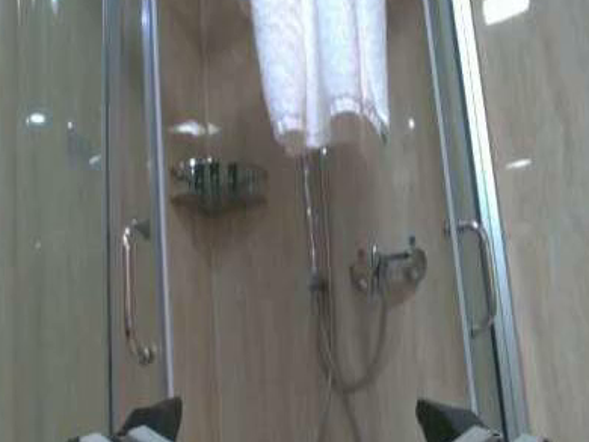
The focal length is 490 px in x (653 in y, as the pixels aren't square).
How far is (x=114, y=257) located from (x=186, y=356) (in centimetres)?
77.5

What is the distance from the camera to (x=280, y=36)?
0.591 meters

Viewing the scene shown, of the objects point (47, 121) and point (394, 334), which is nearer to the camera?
point (47, 121)

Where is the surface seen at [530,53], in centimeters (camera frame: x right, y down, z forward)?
(58.1, -30.7, 123.9)

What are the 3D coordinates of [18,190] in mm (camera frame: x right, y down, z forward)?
(-443, -37, 781)

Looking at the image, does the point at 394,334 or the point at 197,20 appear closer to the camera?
the point at 394,334

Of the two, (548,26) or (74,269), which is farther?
(548,26)

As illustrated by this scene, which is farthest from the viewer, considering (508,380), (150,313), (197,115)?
(197,115)

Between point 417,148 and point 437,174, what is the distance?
0.253ft

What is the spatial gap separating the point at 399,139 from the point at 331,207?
0.771ft

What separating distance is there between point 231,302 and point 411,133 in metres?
0.652

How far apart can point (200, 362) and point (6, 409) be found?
75.4cm

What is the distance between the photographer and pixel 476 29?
4.268ft

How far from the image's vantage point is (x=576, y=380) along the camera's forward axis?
1091mm

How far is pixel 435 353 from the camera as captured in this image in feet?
4.058

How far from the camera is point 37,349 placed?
2.340 feet

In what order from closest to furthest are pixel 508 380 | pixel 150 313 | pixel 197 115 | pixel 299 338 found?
pixel 150 313, pixel 508 380, pixel 299 338, pixel 197 115

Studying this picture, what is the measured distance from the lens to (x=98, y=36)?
0.757m

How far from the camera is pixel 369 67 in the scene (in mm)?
683

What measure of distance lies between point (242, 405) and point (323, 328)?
31.2cm

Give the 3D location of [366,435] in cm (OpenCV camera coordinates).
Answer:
(19.0, 41.8, 127.4)

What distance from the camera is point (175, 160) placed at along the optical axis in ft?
4.768

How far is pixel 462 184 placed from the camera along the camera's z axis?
880 mm
